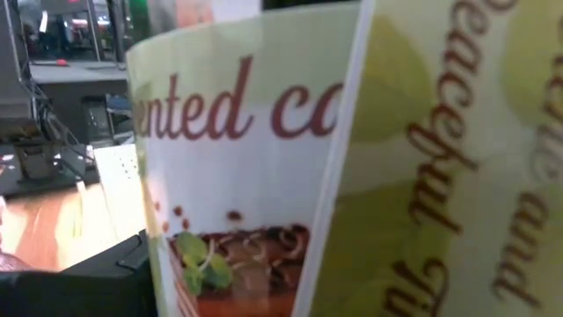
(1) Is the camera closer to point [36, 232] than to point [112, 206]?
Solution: nope
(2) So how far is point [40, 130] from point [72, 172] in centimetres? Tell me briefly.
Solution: About 9.4 centimetres apart.
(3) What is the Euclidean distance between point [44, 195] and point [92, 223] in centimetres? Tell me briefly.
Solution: Straight line: 15.2 centimetres.
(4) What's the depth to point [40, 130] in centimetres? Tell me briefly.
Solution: 46.5 centimetres from the camera.
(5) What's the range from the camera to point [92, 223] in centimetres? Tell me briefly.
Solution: That's 42.6 centimetres.
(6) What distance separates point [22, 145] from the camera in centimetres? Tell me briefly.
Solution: I'd say 47.5 centimetres.
